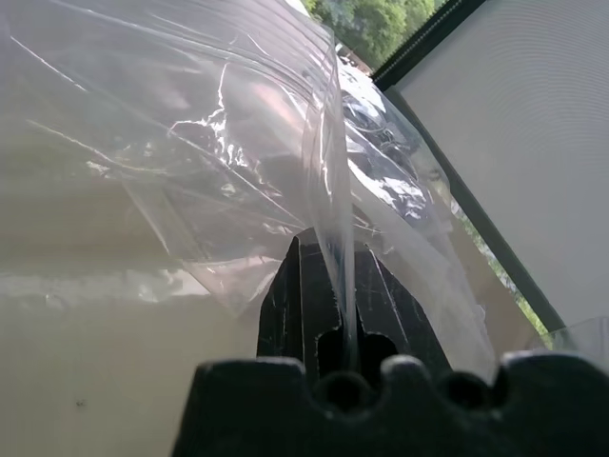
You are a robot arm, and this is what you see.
Q1. If I'm looking through this camera, how far away is point 373,298, in m? Reply in plain English.
A1. Looks like 0.071 m.

Q2. Tell me how far into the scene point 359,331 sits, measured from the camera. (Unit: m) Reply in plain English.
A2. Close to 0.066 m.

Q3. Find the real distance, not the image one, between point 234,374 and point 379,300. (Unit: m) Reply in plain English.
A3. The distance is about 0.029 m.

Q4. Camera distance of point 392,328, in m? Reply in plain English.
A4. Depth: 0.065 m.

Q5. Say which is nearer to the lens: point 304,258 or point 234,374. Reply in plain English.
A5. Point 234,374 is closer.

Q6. From this vantage point, how far off is point 376,266, in m? Reply in plain English.
A6. It's roughly 0.079 m from the lens.

